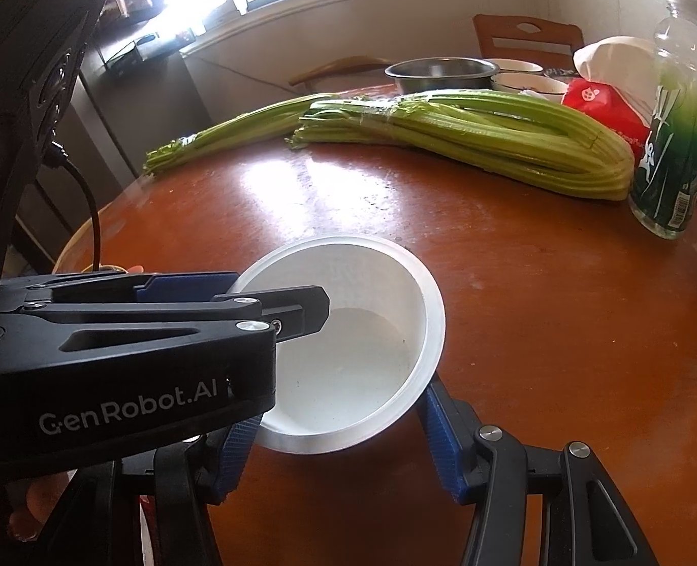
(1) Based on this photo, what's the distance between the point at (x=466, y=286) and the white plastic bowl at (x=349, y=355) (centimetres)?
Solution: 8.7 cm
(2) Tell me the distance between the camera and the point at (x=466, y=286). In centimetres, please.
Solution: 18.9 cm
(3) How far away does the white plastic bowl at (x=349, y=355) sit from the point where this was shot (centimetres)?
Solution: 16.0 cm
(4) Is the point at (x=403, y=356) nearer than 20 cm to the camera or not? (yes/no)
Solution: yes
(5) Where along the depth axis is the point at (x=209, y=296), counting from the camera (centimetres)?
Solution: 14.5 cm
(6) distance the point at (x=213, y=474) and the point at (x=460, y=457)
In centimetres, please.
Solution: 6.3 cm
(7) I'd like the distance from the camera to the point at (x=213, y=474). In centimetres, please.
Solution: 6.4 cm
